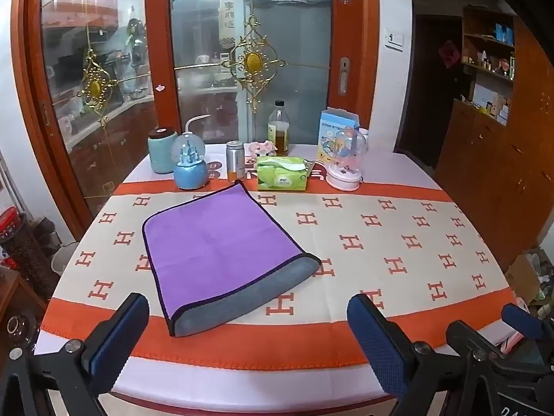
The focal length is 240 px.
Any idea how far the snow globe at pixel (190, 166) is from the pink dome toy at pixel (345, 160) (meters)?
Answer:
approximately 0.440 metres
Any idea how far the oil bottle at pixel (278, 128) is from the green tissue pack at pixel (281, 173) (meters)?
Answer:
approximately 0.236 metres
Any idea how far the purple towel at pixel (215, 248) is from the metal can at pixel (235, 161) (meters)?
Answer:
approximately 0.283 metres
